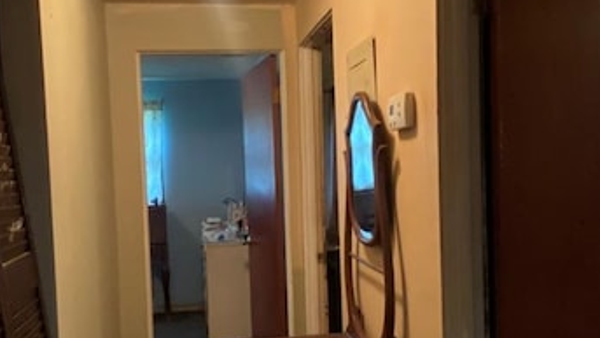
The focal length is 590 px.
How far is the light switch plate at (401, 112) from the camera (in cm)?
164.2
